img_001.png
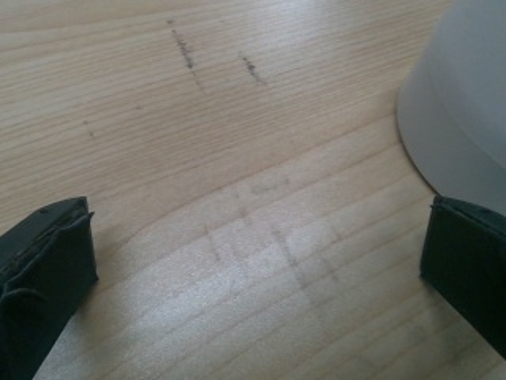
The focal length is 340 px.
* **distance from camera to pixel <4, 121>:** 0.11 metres
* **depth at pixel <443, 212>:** 0.08 metres
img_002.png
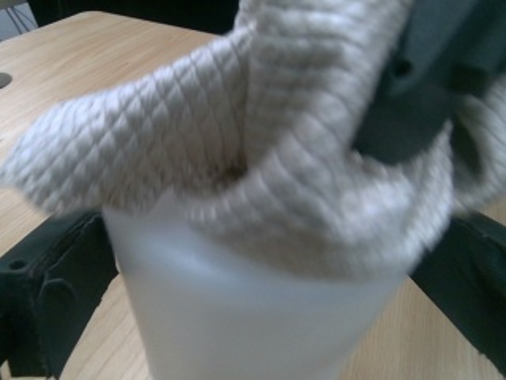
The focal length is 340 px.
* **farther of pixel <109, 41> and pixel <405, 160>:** pixel <109, 41>
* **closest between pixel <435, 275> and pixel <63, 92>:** pixel <435, 275>
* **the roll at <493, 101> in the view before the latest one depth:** 0.09 metres
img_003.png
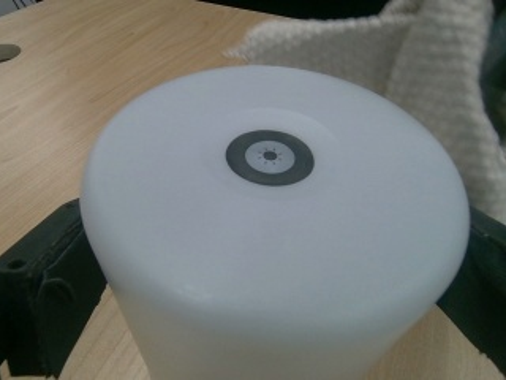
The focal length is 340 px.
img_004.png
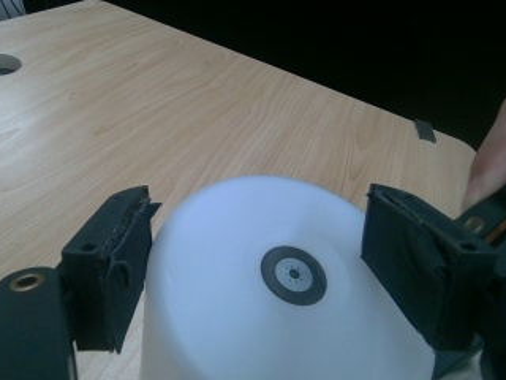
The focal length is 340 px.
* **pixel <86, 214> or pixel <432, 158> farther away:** pixel <432, 158>
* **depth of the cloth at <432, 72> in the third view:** 0.11 metres
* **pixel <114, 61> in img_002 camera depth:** 0.39 metres
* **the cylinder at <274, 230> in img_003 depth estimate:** 0.06 metres
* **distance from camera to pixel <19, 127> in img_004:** 0.28 metres
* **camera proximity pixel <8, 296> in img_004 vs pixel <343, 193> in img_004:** pixel <8, 296> in img_004
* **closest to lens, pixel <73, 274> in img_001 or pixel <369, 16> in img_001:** pixel <73, 274> in img_001
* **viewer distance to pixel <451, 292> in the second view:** 0.08 metres
